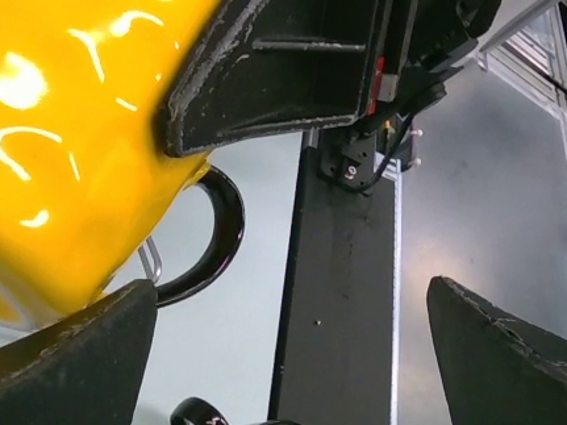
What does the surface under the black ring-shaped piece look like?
A plain, pale, smooth surface

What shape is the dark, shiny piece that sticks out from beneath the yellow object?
It is curved, like part of a ring.

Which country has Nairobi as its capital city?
Nairobi is the capital of Kenya.

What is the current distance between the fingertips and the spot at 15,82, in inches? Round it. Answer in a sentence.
The straight-line distance between the gripper tips and the spot at 15,82 is 3 in.

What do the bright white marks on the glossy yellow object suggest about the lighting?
They are reflections of bright light shining on its glossy surface.

